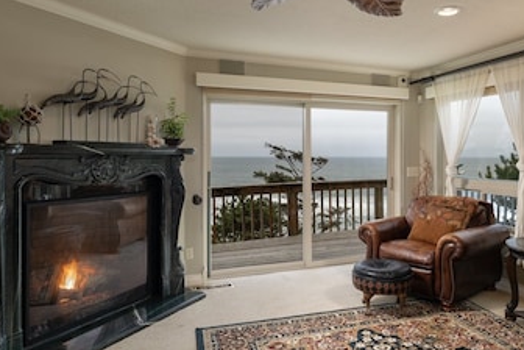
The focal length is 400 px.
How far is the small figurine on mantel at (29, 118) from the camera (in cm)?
266.3
